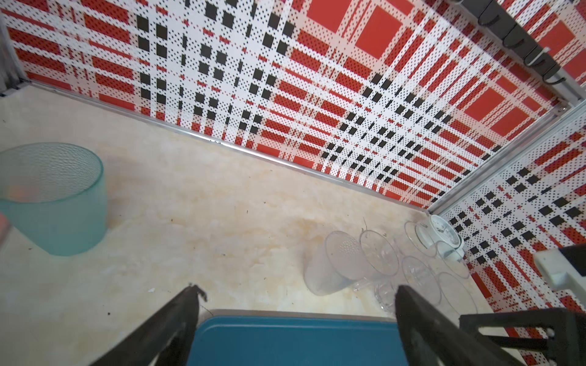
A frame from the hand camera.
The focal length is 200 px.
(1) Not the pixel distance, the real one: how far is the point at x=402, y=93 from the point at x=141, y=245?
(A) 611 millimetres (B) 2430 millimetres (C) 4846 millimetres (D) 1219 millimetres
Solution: (A)
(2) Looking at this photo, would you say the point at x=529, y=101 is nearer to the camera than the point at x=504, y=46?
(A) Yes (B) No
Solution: (B)
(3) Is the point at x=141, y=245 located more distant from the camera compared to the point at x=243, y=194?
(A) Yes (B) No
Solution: (B)
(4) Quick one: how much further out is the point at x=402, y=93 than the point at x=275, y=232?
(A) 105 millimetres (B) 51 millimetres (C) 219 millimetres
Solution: (A)
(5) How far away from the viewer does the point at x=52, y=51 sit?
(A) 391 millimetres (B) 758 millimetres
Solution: (A)
